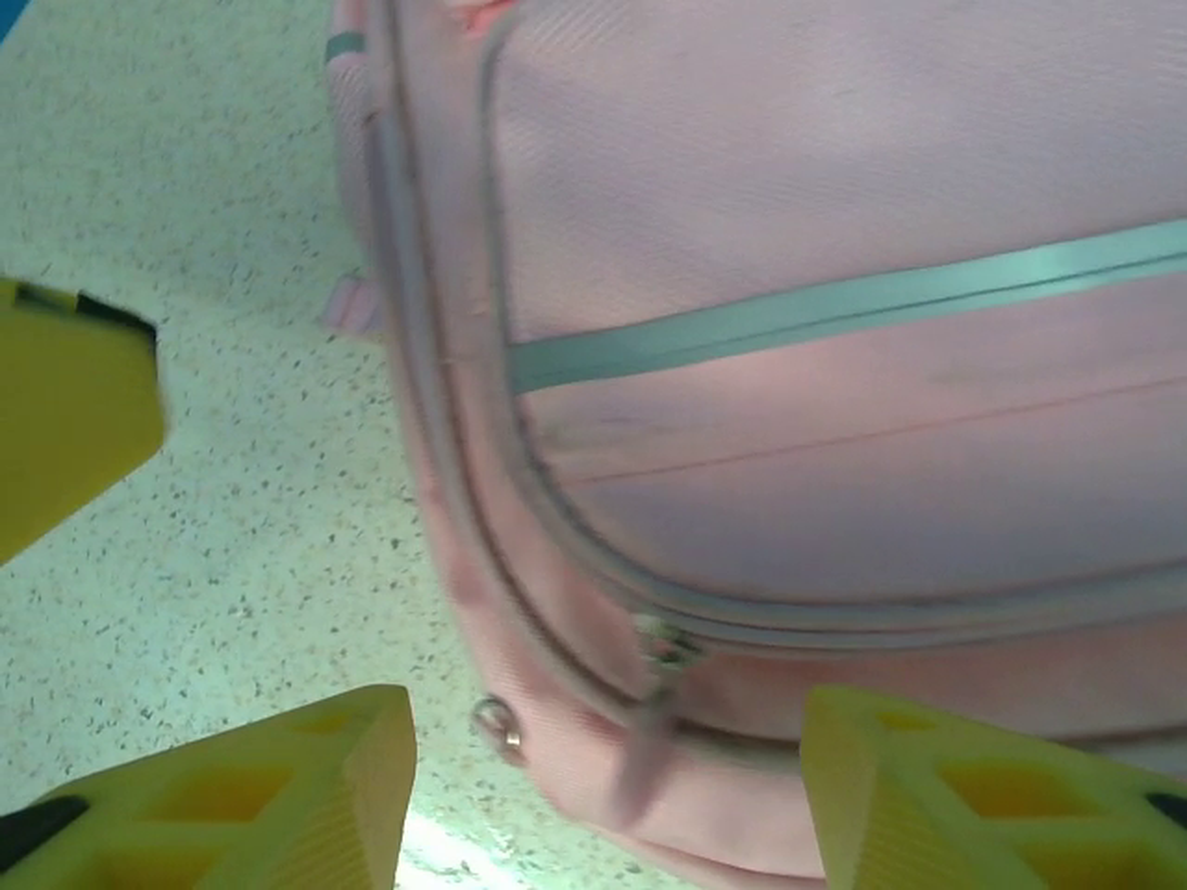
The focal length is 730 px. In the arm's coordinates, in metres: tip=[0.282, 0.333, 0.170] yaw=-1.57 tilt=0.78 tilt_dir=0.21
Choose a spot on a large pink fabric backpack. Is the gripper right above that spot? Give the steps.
Large pink fabric backpack: pixel (785, 297)
Where the gripper would land: (662, 706)
Gap right in the picture ~ 0.029 m
Gap up in the picture ~ 0.072 m
Picture right, in the arm's axes = (cos(yaw), sin(yaw)) = (cos(-1.57), sin(-1.57)) = (0.001, -1.000)
Picture up, in the arm's axes = (-sin(yaw), cos(yaw)) = (1.000, 0.001)
Move = gap right * picture right + gap up * picture up = 0.029 * (0.001, -1.000) + 0.072 * (1.000, 0.001) = (0.072, -0.029) m
Goal = tip + move = (0.282, 0.333) + (0.072, -0.029) = (0.354, 0.304) m
Length of the move = sqrt(0.072**2 + (-0.029)**2) = 0.078 m
Lined up (within 0.02 m)? 0.078 >= 0.02, so no
